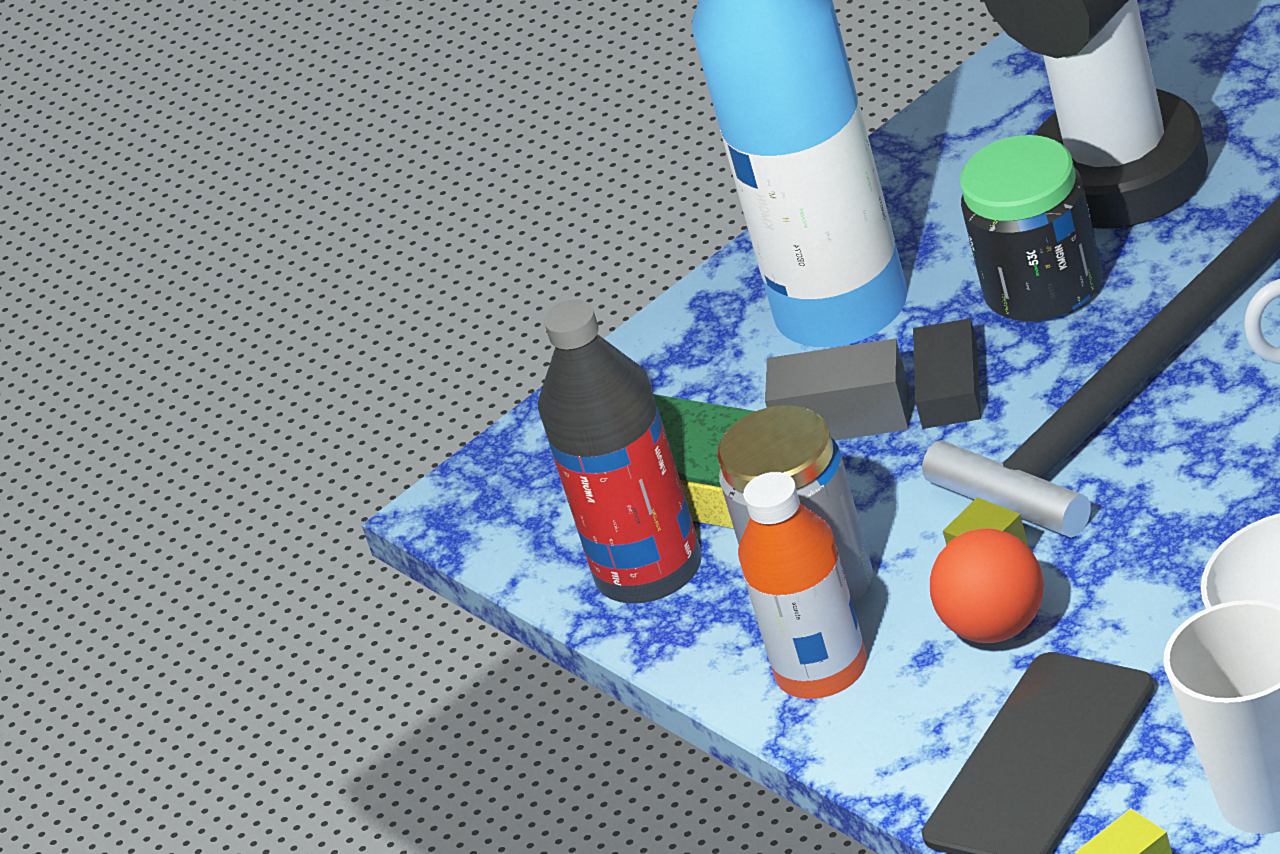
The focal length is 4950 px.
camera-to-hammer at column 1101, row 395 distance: 3.02 m.
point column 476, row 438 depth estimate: 3.17 m.
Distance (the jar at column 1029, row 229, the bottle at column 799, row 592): 0.34 m.
